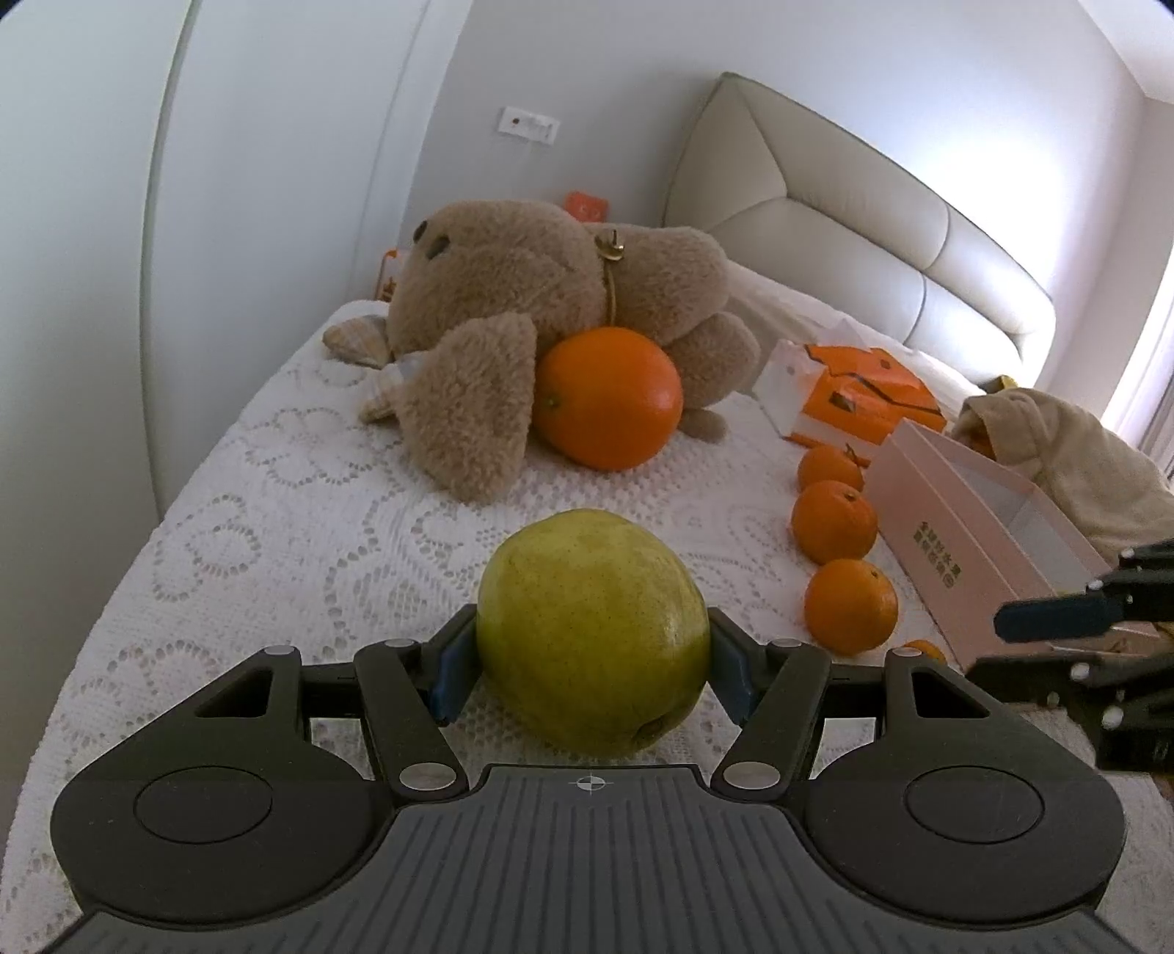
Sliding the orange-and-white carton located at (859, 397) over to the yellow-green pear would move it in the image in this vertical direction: down.
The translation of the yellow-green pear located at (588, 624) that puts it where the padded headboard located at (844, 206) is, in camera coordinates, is 772 millimeters right, 869 millimeters up and 1265 millimeters forward.
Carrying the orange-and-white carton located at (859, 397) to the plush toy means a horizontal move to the left in the frame.
